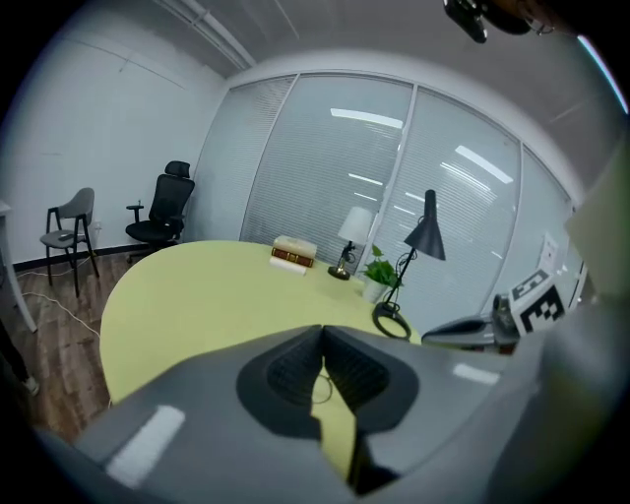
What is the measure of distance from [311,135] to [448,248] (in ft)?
4.421

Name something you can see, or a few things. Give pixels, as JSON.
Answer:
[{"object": "glass wall", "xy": [366, 119]}]

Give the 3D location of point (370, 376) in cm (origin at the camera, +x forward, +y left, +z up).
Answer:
(5.6, -2.5, -6.0)

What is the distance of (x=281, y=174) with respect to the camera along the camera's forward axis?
113.5 centimetres

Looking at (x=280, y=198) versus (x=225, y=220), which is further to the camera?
(x=225, y=220)

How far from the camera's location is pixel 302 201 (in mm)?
1107

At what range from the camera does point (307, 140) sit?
1.041 metres

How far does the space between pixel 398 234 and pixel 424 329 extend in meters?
0.786

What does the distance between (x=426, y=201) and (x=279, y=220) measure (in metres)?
1.020

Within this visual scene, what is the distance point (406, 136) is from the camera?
82.5cm

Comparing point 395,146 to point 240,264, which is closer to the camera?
point 240,264

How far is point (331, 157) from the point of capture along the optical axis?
1.009m

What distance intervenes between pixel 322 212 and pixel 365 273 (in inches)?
24.45

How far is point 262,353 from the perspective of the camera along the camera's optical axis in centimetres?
6.0

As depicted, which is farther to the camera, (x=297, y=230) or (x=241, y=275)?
(x=297, y=230)

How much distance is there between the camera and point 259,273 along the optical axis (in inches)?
20.97

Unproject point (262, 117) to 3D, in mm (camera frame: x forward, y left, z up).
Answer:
(1133, 556, 1330)

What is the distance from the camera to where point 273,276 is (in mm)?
551
